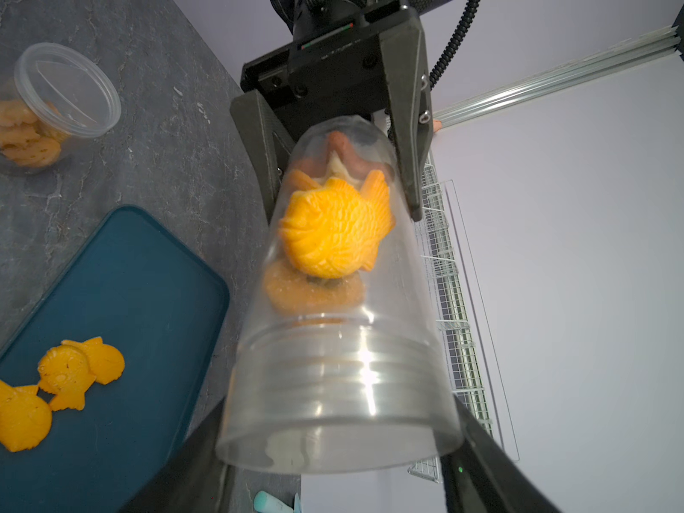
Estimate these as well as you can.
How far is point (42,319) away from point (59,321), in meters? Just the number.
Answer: 0.013
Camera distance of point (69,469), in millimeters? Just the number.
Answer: 279
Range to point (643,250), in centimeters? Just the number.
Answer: 55.7
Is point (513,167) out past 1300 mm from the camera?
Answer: No
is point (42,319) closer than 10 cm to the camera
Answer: No
